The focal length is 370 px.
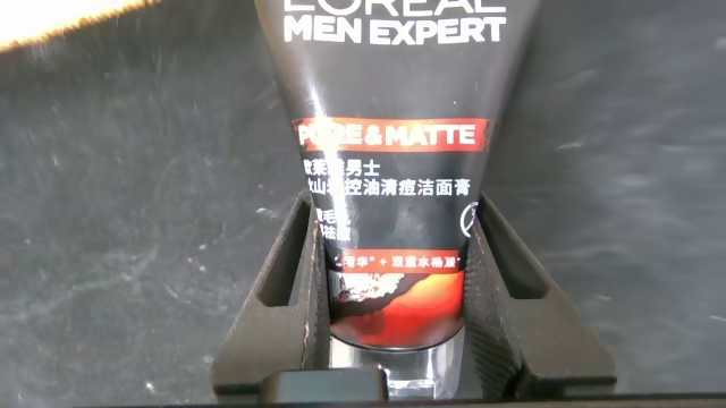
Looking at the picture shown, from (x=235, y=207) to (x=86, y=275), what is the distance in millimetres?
83

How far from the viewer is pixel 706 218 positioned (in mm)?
153

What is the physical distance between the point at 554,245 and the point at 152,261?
18.1cm

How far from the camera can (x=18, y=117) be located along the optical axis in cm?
14.8

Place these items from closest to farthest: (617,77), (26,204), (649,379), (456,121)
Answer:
1. (456,121)
2. (617,77)
3. (26,204)
4. (649,379)

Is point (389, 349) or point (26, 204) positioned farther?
point (26, 204)

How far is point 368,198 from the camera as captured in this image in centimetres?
8.9

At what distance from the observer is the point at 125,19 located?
135mm

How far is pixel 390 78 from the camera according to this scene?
8.2cm

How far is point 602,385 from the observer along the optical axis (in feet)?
0.214

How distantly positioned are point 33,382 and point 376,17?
0.249 meters

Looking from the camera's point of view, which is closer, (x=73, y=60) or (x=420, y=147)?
(x=420, y=147)

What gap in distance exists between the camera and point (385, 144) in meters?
0.085

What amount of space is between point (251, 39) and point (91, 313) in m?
0.153

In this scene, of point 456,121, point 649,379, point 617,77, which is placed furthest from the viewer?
point 649,379

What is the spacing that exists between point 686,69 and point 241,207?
0.181 meters

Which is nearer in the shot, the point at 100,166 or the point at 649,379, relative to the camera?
the point at 100,166

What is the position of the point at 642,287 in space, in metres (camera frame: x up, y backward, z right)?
(-0.039, -0.165, 0.130)

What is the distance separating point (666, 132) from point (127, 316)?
25.0 cm

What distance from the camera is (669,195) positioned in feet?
0.493

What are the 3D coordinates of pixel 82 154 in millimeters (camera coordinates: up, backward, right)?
(20, -152, -115)

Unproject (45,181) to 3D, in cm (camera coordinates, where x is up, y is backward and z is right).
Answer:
(0.9, -15.7, -13.4)

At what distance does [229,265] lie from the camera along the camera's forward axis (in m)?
0.167
